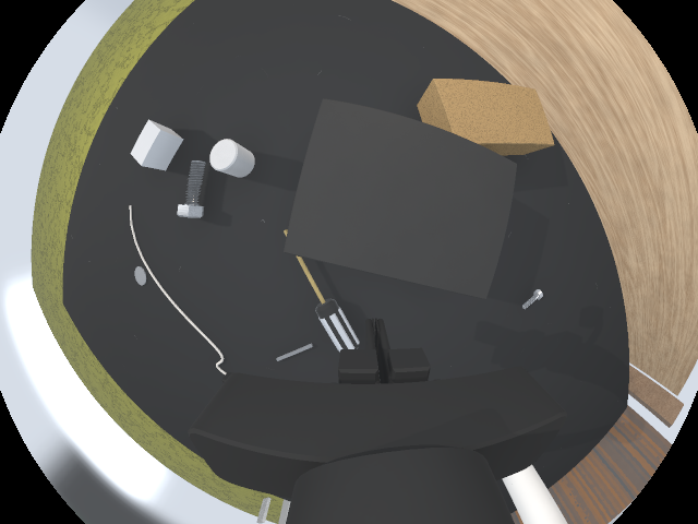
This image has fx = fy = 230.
For the box @ x=488, y=114 versus the block @ x=156, y=146, the deeper object is the block.
The distance between the lens and the bolt @ x=193, y=191 is 17 cm.
From the camera's viewpoint, the closer of the cylinder @ x=231, y=158 and the screwdriver @ x=332, y=317 is the cylinder.
The depth at point x=271, y=353 is 22 cm.
